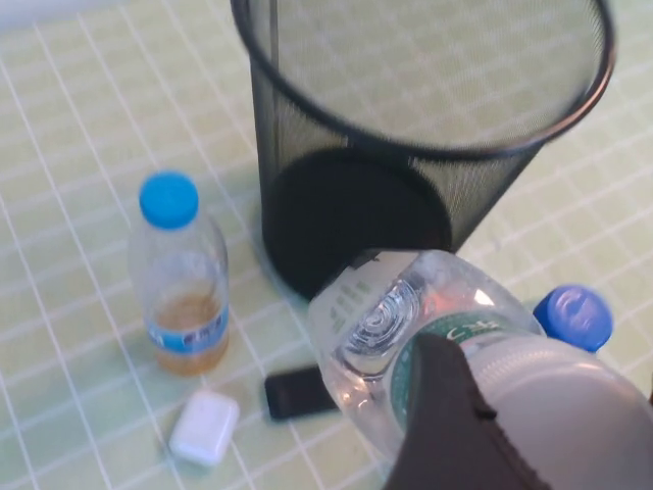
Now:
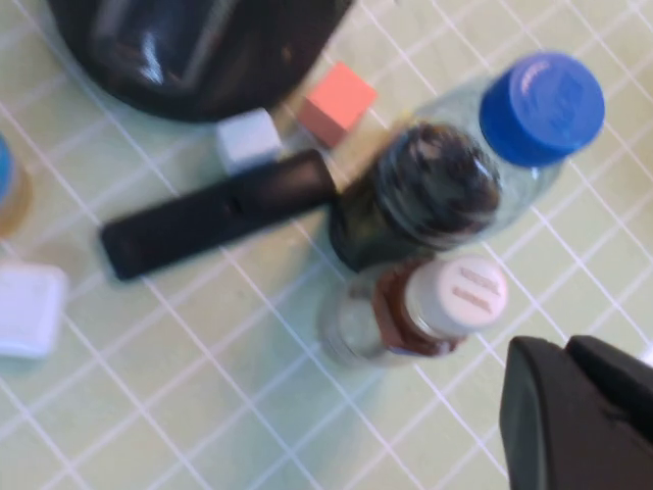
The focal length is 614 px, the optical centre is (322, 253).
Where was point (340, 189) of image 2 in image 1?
hidden
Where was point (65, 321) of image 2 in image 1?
[231, 443]
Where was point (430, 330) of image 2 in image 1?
hidden
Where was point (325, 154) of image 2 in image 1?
hidden
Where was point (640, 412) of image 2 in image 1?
on the gripper
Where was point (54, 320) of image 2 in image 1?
[225, 438]
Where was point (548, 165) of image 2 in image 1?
hidden
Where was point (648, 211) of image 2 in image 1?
out of view
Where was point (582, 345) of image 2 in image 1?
on the gripper
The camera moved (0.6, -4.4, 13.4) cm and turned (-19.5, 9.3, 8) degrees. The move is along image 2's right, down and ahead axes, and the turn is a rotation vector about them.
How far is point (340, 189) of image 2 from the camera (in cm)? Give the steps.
Same point in image 1: hidden, so can't triangulate
Estimated depth ≈ 41.5 cm
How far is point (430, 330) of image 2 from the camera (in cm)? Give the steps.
Same point in image 1: hidden, so can't triangulate
Estimated depth ≈ 25.2 cm
